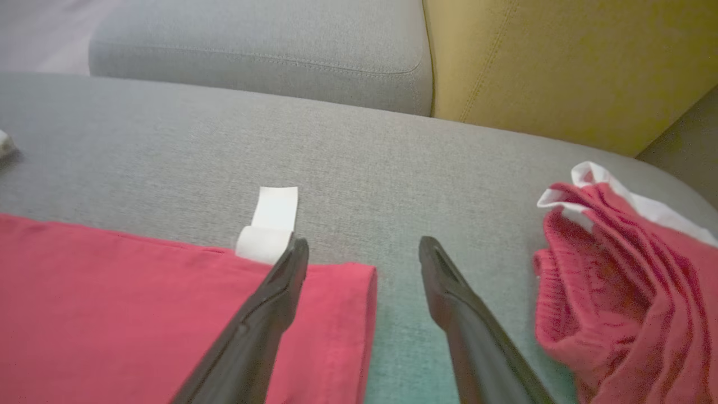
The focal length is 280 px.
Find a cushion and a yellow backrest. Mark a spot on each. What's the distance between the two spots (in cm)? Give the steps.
Cushion: at (337, 51), depth ~ 40.3 cm
Yellow backrest: at (584, 72), depth ~ 30.5 cm
Offset across the image ~ 30.0 cm
Depth offset = 40.3 - 30.5 = 9.8 cm
Straight-line distance = sqrt(offset across the image**2 + depth offset**2) = sqrt(30.0**2 + 9.8**2) = 31.6 cm
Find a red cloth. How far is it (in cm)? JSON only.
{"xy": [120, 302], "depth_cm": 13.5}
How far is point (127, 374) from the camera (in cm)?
11.9
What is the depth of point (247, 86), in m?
0.408
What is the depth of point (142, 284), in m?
0.141
